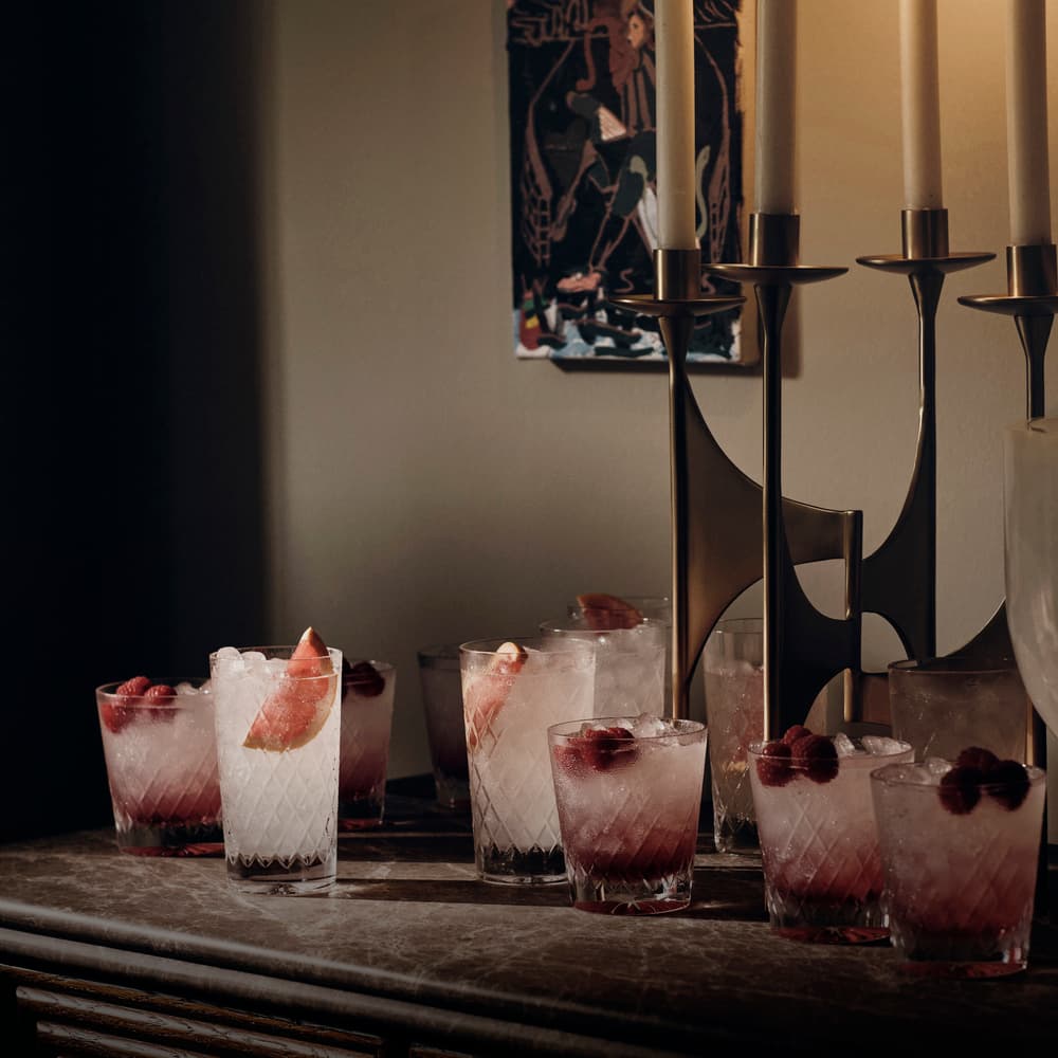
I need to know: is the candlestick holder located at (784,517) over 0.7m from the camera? yes
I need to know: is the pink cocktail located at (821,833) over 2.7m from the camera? no
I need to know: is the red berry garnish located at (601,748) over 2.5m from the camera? no
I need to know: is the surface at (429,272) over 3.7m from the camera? no
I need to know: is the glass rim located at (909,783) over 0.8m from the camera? yes
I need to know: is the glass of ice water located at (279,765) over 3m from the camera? no
